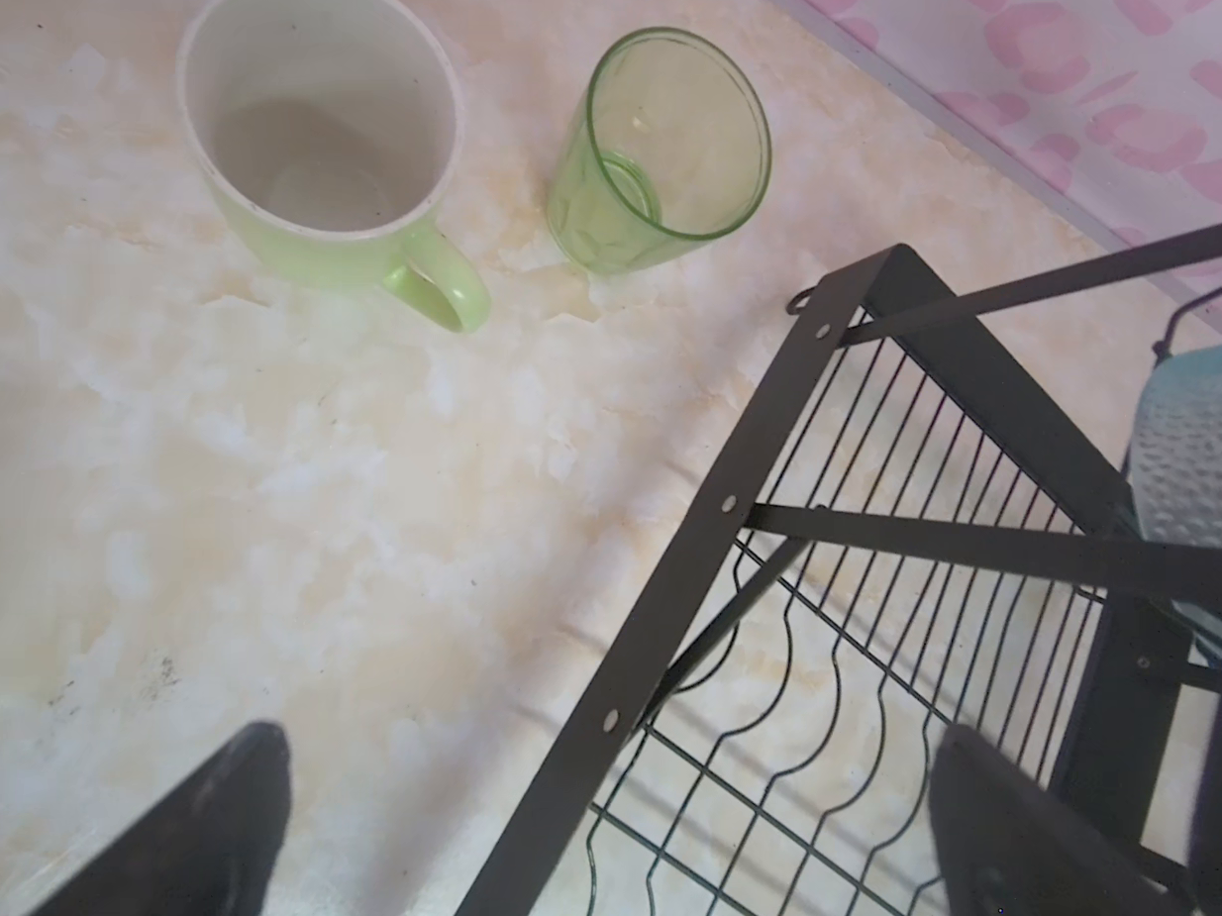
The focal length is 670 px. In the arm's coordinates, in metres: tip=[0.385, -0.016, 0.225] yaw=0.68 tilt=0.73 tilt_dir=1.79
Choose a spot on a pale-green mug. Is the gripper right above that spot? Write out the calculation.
Pale-green mug: pixel (320, 92)
Where the gripper would land: (411, 596)
Gap right in the image ≈ -0.048 m
Gap up in the image ≈ 0.185 m
Image right, in the arm's axes = (cos(yaw), sin(yaw)) = (cos(0.68), sin(0.68)) = (0.778, 0.629)
Image up, in the arm's axes = (-sin(yaw), cos(yaw)) = (-0.629, 0.778)
Move = gap right × image right + gap up × image up = -0.048 × (0.778, 0.629) + 0.185 × (-0.629, 0.778) = (-0.154, 0.114) m
Target = tip + move = (0.385, -0.016) + (-0.154, 0.114) = (0.231, 0.098) m
Length of the move = √((-0.154)² + 0.114²) = 0.192 m
Lined up (within 0.02 m)? 0.192 ≥ 0.02, so no
